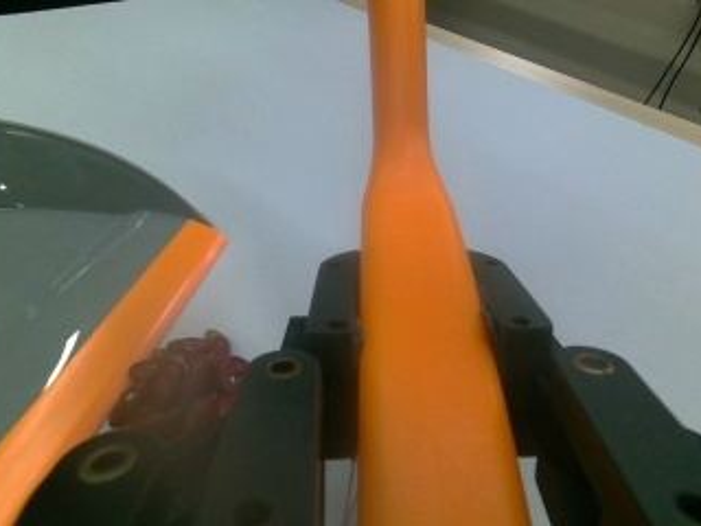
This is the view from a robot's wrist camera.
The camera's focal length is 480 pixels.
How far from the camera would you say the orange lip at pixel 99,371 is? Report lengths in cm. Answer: 13.7 centimetres.
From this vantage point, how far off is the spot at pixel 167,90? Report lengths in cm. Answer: 29.1 centimetres.
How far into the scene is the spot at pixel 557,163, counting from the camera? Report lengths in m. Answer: 0.265 metres.
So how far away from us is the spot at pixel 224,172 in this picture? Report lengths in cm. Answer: 23.1 centimetres.
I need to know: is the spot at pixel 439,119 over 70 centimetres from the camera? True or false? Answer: False.
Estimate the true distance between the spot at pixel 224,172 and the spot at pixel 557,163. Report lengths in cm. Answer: 18.1 centimetres.
